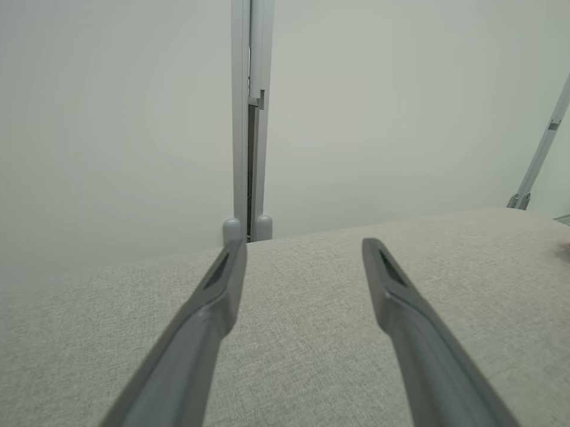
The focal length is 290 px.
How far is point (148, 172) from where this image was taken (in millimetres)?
555

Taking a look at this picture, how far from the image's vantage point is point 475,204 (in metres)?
0.96

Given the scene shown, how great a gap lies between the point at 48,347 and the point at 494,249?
465mm

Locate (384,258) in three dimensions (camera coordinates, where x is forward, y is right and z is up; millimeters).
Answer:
(92, 33, -15)

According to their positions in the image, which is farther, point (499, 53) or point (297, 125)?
point (499, 53)

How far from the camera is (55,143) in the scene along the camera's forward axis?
0.48 m

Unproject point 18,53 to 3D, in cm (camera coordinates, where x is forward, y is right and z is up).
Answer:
(42.3, -37.0, 22.3)

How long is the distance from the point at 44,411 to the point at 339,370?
0.556 feet

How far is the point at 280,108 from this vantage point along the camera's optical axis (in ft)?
1.93

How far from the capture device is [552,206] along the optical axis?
1.13 m

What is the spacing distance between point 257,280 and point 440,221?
0.33m

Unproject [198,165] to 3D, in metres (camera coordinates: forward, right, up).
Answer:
(0.582, -0.166, 0.092)

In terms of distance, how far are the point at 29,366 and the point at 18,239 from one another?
45.4 centimetres

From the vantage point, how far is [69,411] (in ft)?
0.52

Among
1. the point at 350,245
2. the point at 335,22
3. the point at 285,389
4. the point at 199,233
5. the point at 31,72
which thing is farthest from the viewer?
the point at 199,233

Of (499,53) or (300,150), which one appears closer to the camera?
(300,150)

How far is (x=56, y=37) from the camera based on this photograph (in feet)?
1.41

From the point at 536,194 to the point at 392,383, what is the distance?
1.26 meters

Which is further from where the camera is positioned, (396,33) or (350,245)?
(396,33)

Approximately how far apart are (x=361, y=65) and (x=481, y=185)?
2.078ft

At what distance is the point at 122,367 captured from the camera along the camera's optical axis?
0.602 ft

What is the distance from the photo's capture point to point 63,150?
0.49 metres

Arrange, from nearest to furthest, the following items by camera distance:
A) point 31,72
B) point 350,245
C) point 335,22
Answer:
point 350,245 → point 31,72 → point 335,22
